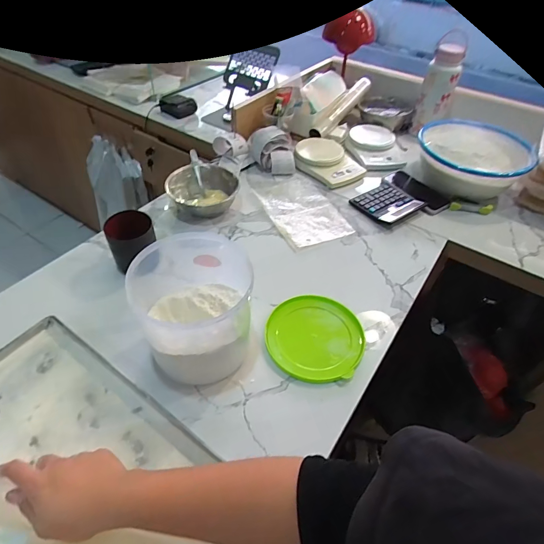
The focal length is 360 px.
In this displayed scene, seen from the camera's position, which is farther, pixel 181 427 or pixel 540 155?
pixel 540 155

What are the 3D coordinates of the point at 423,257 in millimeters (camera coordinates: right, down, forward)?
(306, -30, 738)

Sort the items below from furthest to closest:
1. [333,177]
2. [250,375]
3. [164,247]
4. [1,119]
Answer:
1. [1,119]
2. [333,177]
3. [164,247]
4. [250,375]

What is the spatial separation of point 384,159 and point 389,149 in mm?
67

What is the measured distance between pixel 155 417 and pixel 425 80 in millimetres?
1064

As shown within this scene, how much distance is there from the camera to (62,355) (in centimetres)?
55.2

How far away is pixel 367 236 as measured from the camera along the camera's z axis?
0.765 m

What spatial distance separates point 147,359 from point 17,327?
0.756ft

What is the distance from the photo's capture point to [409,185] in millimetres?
973

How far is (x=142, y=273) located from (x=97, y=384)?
0.695 ft

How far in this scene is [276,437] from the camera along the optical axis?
1.599 feet

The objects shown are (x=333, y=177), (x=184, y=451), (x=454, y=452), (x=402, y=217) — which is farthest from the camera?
(x=333, y=177)

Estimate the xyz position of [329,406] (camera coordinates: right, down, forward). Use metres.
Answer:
(0.082, 0.192, 0.521)

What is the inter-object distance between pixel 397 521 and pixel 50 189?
2.197 metres

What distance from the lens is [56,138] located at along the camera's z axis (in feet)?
5.474

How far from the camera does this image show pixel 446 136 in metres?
0.992

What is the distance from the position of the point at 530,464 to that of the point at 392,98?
112.9 cm

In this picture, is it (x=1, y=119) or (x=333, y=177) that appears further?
(x=1, y=119)

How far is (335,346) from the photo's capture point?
0.582 metres

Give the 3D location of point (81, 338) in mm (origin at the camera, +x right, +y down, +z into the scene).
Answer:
(-306, 107, 585)

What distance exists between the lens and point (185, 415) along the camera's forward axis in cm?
49.9

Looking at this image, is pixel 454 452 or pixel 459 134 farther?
pixel 459 134

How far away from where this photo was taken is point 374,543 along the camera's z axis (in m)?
0.227
